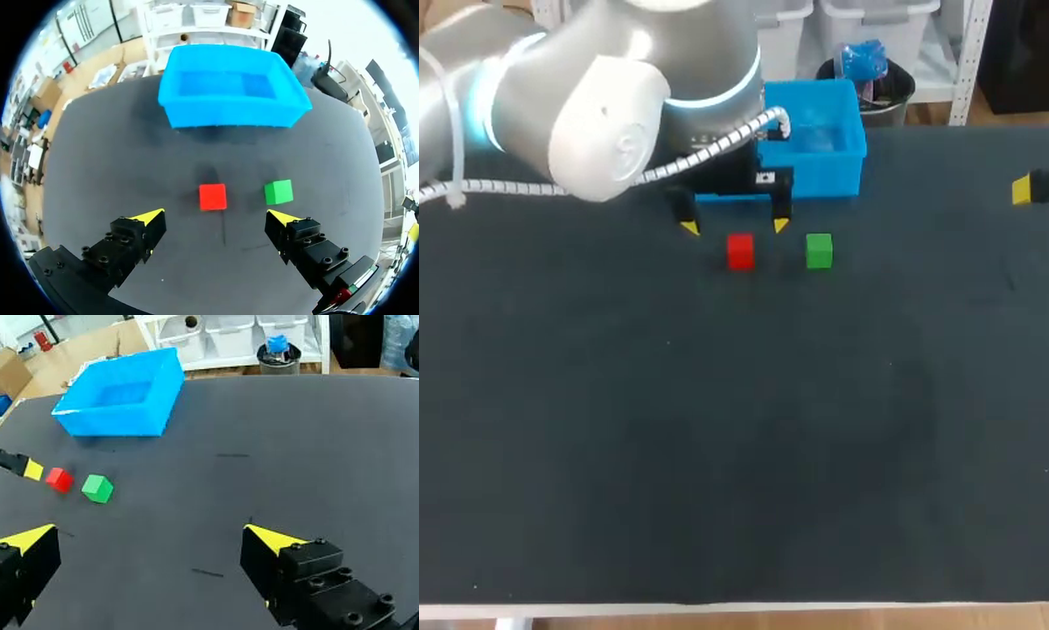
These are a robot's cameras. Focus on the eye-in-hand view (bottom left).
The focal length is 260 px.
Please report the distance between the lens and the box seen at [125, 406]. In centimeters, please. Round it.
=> 36 centimeters.
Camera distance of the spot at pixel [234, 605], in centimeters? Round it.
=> 24 centimeters.
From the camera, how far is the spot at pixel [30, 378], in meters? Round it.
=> 2.71 meters.
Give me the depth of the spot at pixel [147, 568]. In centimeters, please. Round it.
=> 28 centimeters.
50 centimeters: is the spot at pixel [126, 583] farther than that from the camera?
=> No.
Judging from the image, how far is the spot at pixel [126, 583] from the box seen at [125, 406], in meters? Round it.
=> 0.25 meters.
